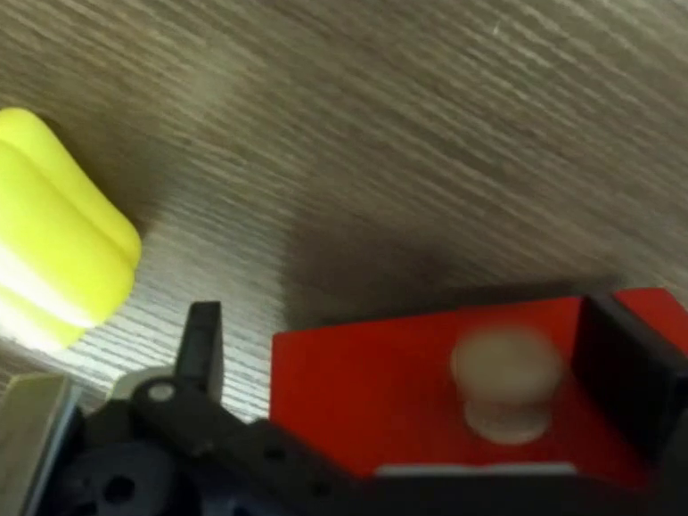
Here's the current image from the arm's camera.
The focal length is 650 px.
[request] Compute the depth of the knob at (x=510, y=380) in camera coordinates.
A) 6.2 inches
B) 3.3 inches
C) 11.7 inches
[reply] A)
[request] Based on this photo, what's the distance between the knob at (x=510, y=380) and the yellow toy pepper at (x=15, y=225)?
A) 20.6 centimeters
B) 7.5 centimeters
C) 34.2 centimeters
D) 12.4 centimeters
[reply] D)
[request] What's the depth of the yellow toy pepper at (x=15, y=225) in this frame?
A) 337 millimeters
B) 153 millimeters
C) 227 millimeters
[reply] B)
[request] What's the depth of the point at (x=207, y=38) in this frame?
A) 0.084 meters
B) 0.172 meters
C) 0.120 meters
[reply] B)
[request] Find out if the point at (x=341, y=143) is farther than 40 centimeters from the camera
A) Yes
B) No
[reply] B)
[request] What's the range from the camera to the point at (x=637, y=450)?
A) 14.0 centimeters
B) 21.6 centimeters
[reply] A)
